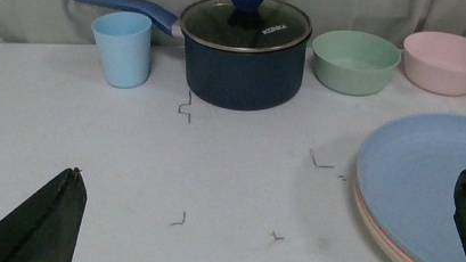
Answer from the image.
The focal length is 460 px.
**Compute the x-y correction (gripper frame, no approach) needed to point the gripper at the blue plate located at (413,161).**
Right by 195 mm / down by 243 mm.

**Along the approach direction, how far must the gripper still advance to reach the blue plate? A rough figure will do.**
288 mm.

